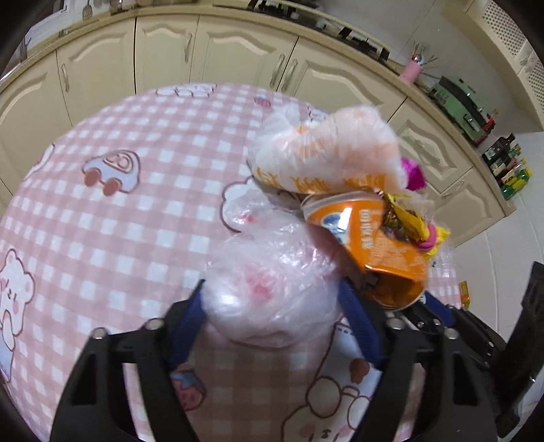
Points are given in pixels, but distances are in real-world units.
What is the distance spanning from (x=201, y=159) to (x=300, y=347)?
6.40 inches

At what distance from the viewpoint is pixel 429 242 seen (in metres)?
0.132

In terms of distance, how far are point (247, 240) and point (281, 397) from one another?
10.3cm

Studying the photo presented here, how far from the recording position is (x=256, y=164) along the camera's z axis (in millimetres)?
158

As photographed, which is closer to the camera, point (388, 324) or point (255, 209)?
point (388, 324)

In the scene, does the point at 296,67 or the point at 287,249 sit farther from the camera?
the point at 296,67

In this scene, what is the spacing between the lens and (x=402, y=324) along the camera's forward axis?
6.7 centimetres

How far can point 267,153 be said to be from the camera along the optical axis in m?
0.143

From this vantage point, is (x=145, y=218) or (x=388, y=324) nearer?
(x=388, y=324)

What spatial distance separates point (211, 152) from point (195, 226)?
0.074 meters

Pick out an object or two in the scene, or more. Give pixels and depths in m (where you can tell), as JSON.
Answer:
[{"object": "gingham-covered desk", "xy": [102, 220], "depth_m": 0.114}, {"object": "crumpled clear plastic bag", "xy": [272, 282]}]

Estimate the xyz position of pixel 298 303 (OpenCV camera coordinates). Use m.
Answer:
(0.012, 0.037, 0.098)

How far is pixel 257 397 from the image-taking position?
3.80 inches

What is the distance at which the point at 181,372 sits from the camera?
92 mm

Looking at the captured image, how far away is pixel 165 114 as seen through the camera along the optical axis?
0.179 m

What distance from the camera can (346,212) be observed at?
0.319 ft

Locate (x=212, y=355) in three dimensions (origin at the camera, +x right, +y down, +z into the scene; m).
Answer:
(-0.036, 0.075, 0.103)

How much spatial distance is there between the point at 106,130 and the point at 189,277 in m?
0.182
